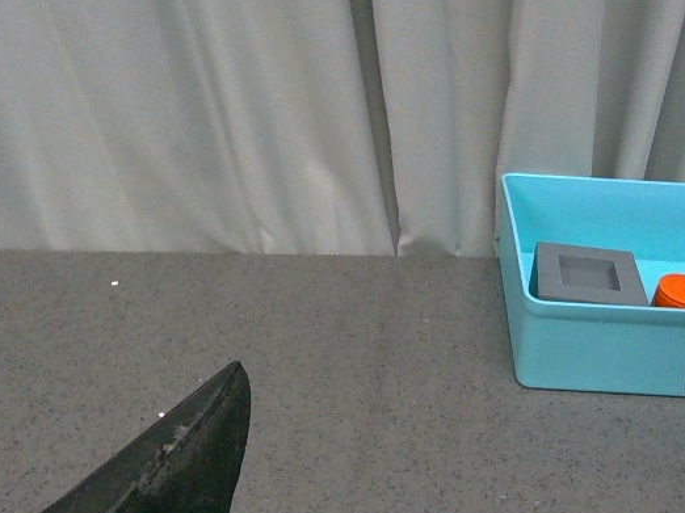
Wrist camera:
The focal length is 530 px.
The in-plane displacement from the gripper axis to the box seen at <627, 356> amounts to 165 mm right and 199 mm down.
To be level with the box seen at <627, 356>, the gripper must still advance 256 mm.
